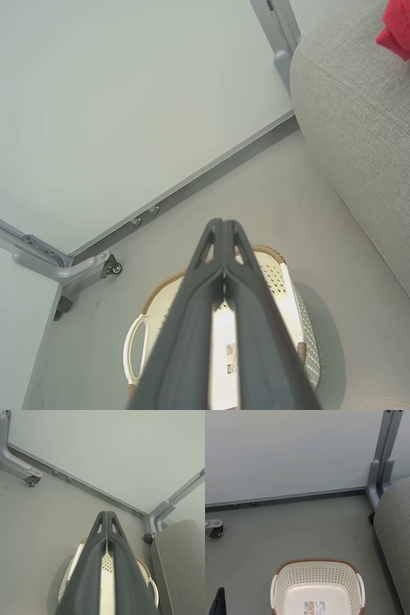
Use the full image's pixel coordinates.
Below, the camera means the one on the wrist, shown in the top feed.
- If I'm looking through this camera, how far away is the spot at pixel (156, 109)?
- 72.5 cm, roughly.
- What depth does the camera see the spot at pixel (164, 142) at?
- Estimated at 78.6 cm.
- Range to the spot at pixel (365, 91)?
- I'd estimate 26.1 cm.
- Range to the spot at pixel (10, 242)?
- It's roughly 84.1 cm from the lens.
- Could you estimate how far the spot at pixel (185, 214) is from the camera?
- It's roughly 88.2 cm from the lens.
